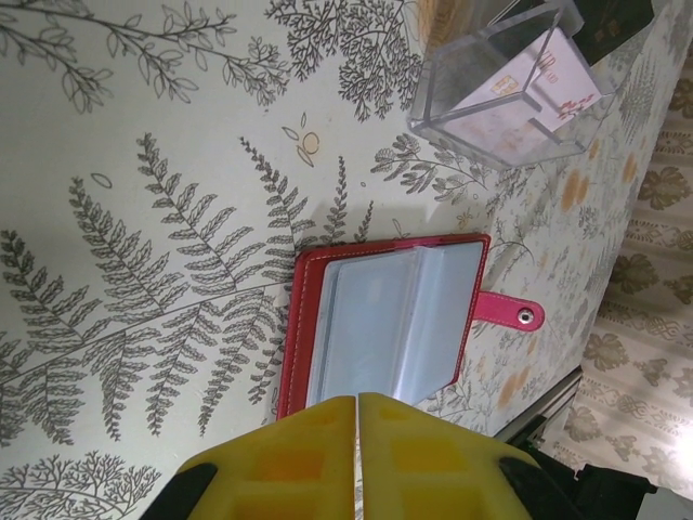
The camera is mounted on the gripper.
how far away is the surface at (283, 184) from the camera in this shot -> 143 mm.
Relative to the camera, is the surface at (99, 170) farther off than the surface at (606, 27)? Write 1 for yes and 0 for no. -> 0
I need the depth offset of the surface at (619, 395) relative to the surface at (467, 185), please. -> 471 mm.
